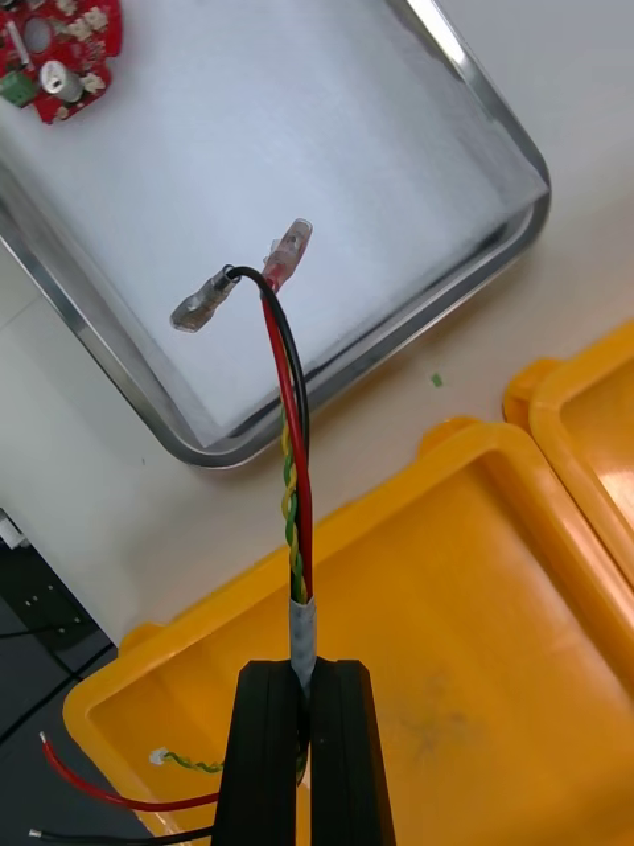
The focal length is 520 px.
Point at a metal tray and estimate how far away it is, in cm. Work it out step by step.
Pixel: (523, 221)
Edges: (65, 322), (455, 29)
Size in the image = sqrt((455 - 65)^2 + (322 - 29)^2) = 488 px
Real size ≈ 25.7 cm
Depth = focal length * real size / size in the image = 520 * 25.7 / 488 = 27.4 cm
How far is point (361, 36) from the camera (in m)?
0.289
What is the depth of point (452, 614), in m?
0.338
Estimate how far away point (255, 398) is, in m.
0.323
